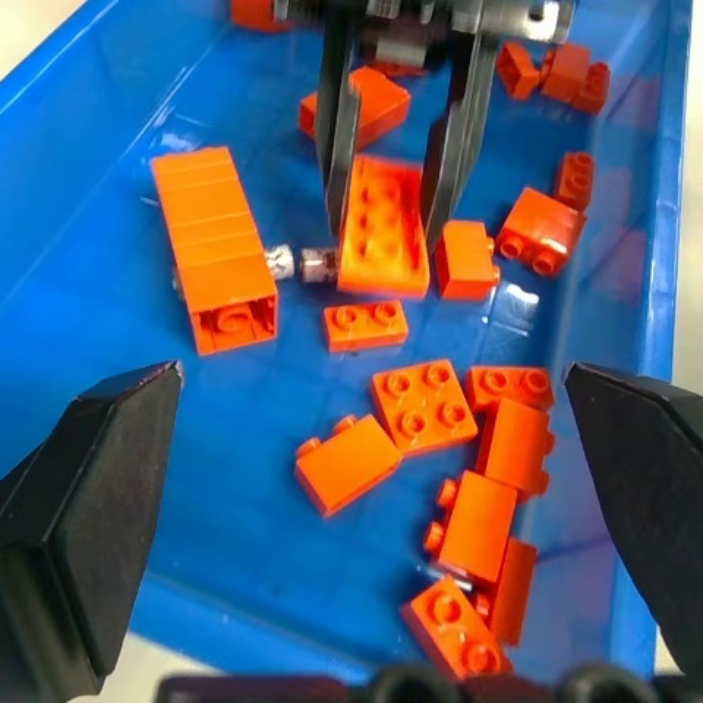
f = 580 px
Q1. What does the long orange plastic block seen at 421,402 measure across? Answer in a sentence.
A1. A grasp on the long orange plastic block seen at 421,402 requires a jaw opening of about 2.7 cm.

Q2. I'd like to know the width of the big long orange block seen at 226,279. Answer in a sentence.
A2. To grasp the big long orange block seen at 226,279, the gripper must open about 2.8 cm.

Q3. how far between the big long orange block seen at 226,279 and the studded orange brick seen at 466,270
Answer in a sentence.
A3. The vector from the big long orange block seen at 226,279 to the studded orange brick seen at 466,270 has a length of 8.5 cm.

Q4. Tell me how far into the scene the big long orange block seen at 226,279 sits, measured from the camera. Answer in a sentence.
A4. From the viewpoint of this photo, the big long orange block seen at 226,279 is 18.2 cm away.

